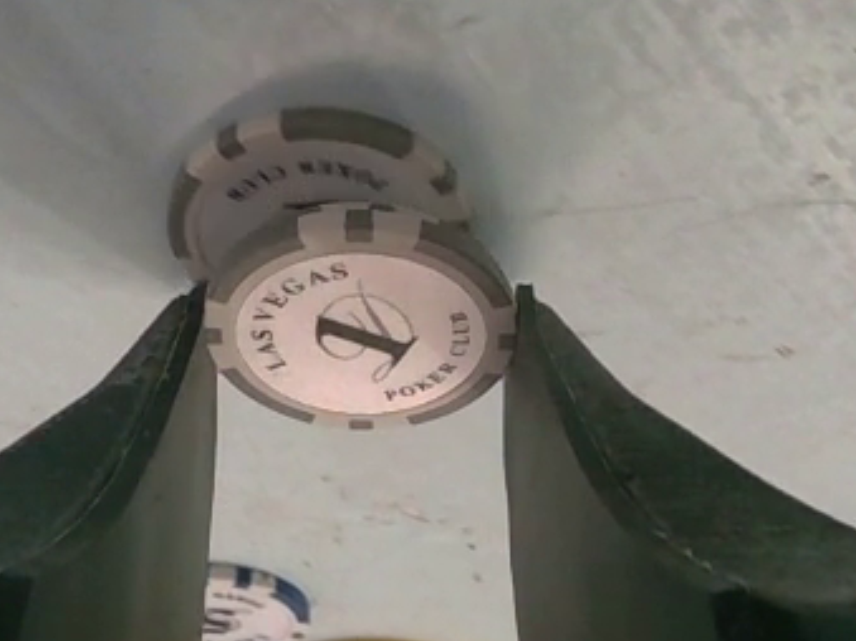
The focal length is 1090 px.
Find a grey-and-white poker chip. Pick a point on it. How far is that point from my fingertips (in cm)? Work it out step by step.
Where the fingertips would meet: at (365, 323), depth ≈ 14.9 cm
Grey-and-white poker chip: at (357, 301), depth ≈ 13.4 cm
Ahead = object depth - fingertip depth = 13.4 - 14.9 = -1.5 cm
Right of the fingertips ≈ -0.1 cm
Down from the fingertips ≈ -0.4 cm
Straight-line distance = sqrt(ahead^2 + right^2 + down^2) = sqrt((-1.5)^2 + (-0.1)^2 + (-0.4)^2) = 1.6 cm
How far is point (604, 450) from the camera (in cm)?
9.3
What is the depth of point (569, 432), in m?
0.097
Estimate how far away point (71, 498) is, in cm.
8.2
